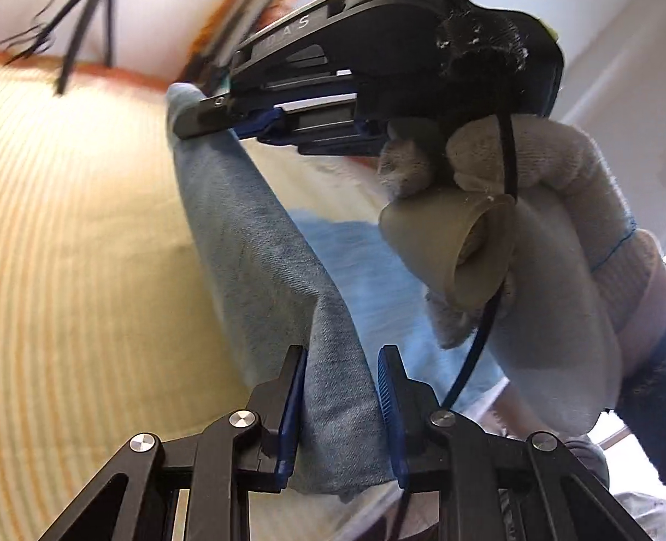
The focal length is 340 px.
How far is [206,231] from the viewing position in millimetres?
144

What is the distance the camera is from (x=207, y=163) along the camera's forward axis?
0.494 ft

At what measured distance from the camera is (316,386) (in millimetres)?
96

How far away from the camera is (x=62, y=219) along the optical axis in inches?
6.95

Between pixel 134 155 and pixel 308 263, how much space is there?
255 millimetres

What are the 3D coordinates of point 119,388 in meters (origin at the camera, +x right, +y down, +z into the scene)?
(-0.112, 0.062, 0.143)

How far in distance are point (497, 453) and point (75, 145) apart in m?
0.350

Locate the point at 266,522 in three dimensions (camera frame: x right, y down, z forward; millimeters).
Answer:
(-36, 133, 139)

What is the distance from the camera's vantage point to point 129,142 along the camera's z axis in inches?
10.76

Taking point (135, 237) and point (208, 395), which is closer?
point (208, 395)

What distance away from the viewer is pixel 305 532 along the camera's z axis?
14.4cm

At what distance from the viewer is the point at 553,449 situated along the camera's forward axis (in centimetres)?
5.9

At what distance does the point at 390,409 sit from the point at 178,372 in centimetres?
13.6

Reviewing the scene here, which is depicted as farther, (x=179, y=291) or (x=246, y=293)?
(x=179, y=291)

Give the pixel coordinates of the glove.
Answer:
(559, 232)

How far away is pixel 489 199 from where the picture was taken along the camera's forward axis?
0.089 metres

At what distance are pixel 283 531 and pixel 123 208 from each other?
24.5cm

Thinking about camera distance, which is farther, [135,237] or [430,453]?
[135,237]
